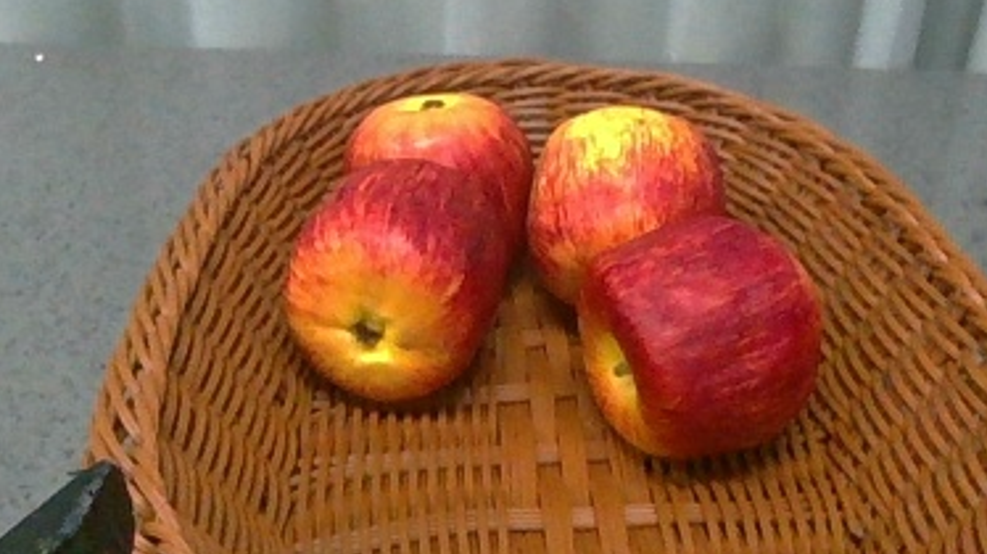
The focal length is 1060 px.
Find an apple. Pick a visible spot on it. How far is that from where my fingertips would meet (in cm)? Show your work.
Where the fingertips would meet: pixel (553, 480), depth: about 10.2 cm
Apple: pixel (700, 309), depth: about 28.4 cm
Forward = object depth - fingertip depth = 28.4 - 10.2 = 18.2 cm
Right of the fingertips: about 5.6 cm
Down from the fingertips: about -0.7 cm
Distance = sqrt(forward^2 + right^2 + down^2) = sqrt(18.2^2 + 5.6^2 + (-0.7)^2) = 19.1 cm
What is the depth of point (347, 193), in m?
0.325
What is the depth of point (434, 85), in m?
0.441
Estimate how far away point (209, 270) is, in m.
0.317
